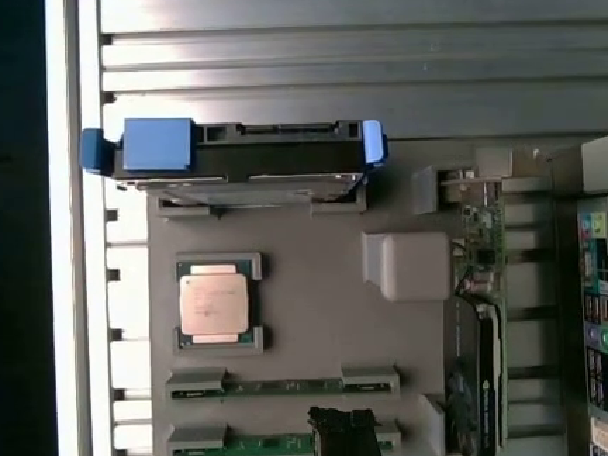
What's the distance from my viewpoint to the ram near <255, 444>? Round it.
14 inches.

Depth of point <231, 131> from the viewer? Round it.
9 inches.

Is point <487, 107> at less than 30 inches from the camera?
Yes.

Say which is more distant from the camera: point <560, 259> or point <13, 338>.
Point <13, 338>.

